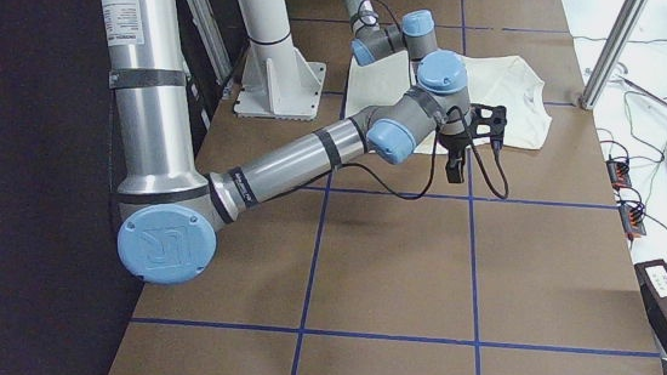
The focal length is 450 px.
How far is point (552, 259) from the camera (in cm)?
112.5
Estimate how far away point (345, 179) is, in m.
1.272
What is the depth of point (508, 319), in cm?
103.6
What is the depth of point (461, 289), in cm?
107.9
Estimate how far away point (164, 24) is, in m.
0.564
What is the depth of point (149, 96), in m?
0.567
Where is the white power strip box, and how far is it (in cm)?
(659, 276), 113.9 cm
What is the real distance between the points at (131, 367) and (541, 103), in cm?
133.8
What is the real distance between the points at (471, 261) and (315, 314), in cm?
40.1
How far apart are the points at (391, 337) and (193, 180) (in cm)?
58.8
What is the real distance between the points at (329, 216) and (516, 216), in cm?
49.9
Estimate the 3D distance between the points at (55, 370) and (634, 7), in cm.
154.8
